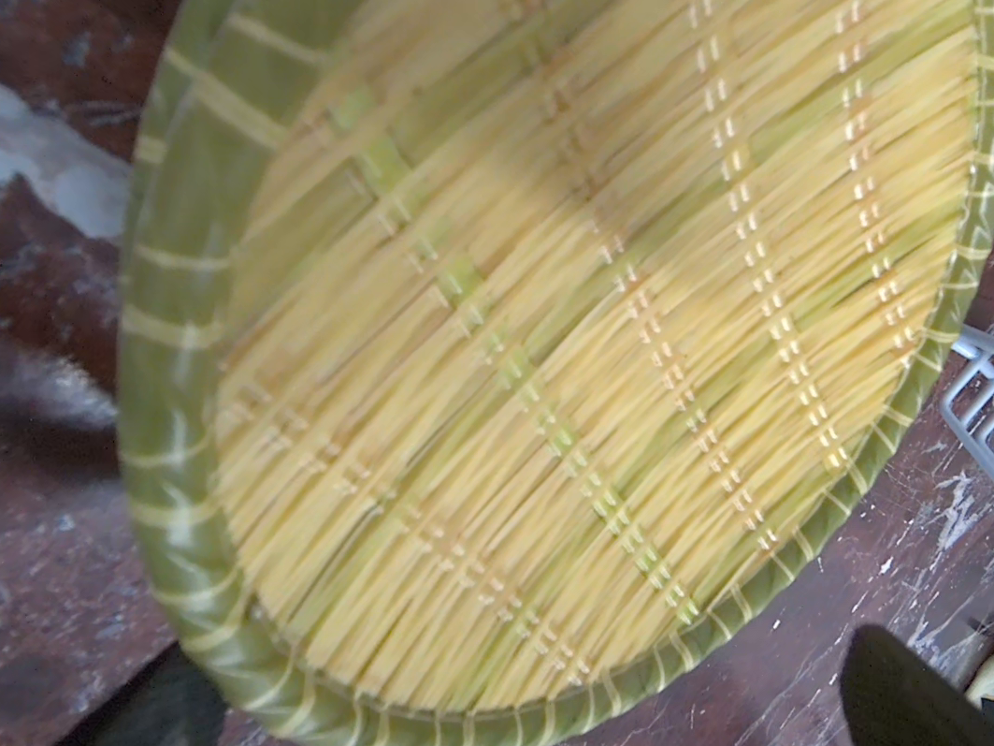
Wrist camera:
Question: Starting from the current fingertip position, how should the arm move in the gripper frame to reach the yellow woven plate near [563, 228]?
Answer: Right by 0.2 in; up by 2.0 in; forward by 1.4 in

